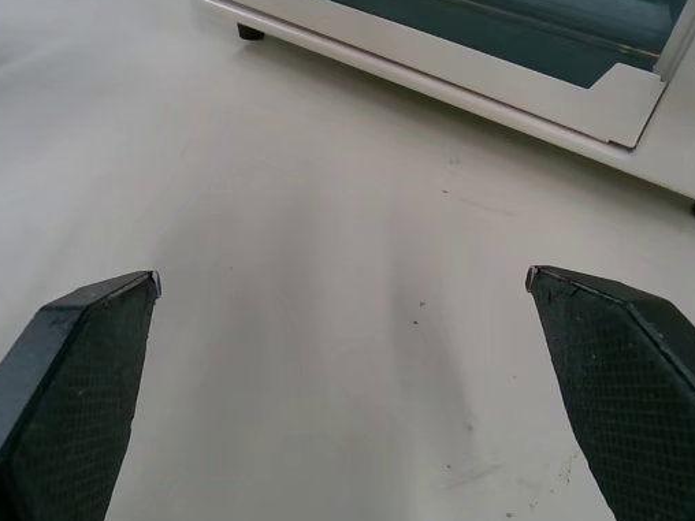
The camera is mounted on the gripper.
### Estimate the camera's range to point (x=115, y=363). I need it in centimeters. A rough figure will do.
8

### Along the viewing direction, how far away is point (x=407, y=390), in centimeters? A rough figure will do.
16

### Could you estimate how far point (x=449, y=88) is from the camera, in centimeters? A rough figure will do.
25

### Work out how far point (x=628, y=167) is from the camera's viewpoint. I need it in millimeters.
223

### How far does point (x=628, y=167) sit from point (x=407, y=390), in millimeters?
140

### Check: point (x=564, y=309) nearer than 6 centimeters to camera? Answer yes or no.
No.

